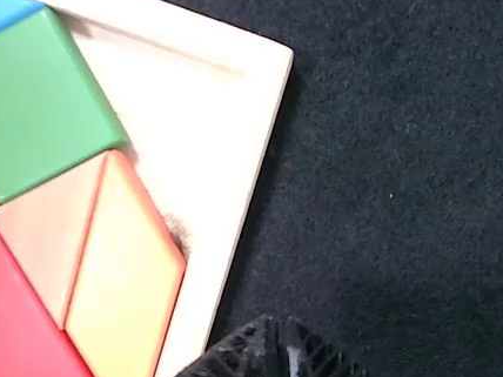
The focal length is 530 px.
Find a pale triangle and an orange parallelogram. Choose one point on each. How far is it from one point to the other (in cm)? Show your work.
Pale triangle: at (47, 231), depth ≈ 13.8 cm
Orange parallelogram: at (126, 283), depth ≈ 14.1 cm
Gap in the image plane ≈ 2.3 cm
Depth gap = 14.1 - 13.8 = 0.3 cm
Distance = √(gap in the image plane² + depth gap²) = √(2.3² + 0.3²) = 2.3 cm
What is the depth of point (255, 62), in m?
0.140
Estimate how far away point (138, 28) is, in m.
0.136
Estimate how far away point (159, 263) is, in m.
0.141
